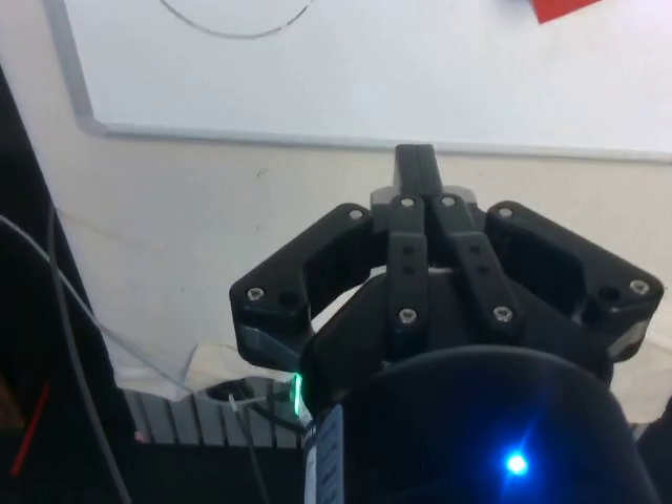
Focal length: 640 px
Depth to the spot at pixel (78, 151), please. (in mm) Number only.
650
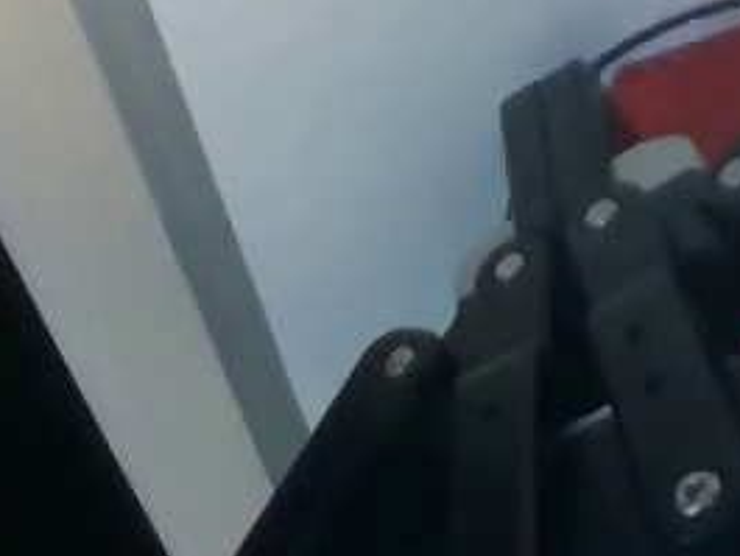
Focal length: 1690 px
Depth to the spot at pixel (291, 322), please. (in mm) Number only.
384
